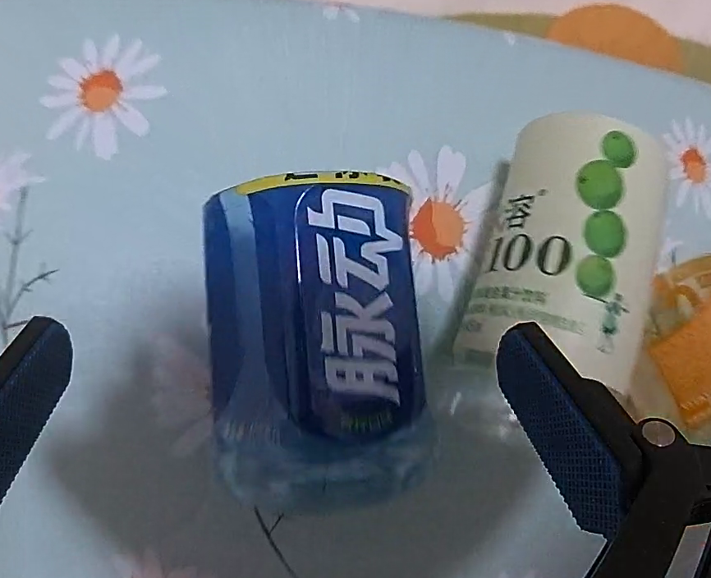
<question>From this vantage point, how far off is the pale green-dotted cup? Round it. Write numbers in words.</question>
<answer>fourteen centimetres</answer>
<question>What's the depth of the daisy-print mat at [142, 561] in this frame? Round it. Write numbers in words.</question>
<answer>sixteen centimetres</answer>
